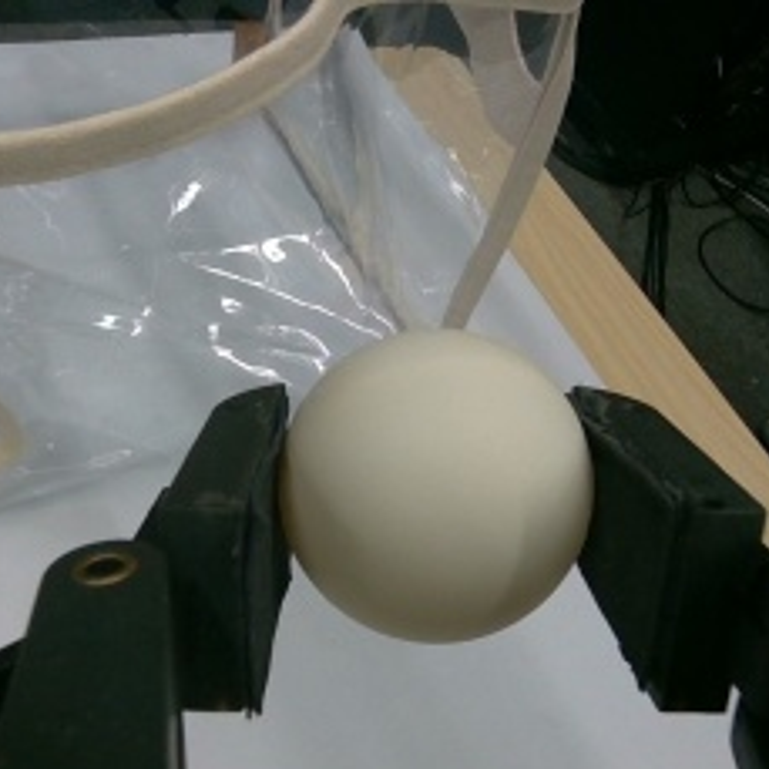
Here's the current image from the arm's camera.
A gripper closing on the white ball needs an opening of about 4 cm.
